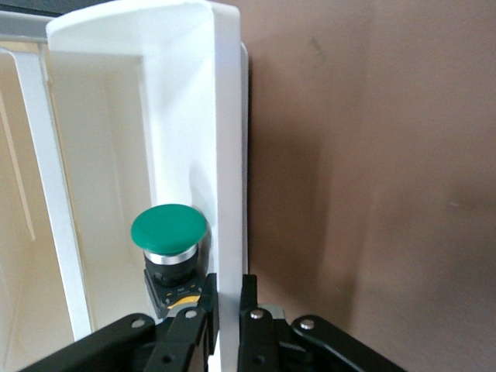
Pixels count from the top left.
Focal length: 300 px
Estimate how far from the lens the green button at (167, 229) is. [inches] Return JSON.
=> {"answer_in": 6.0}
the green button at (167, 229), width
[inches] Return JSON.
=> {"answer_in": 1.4}
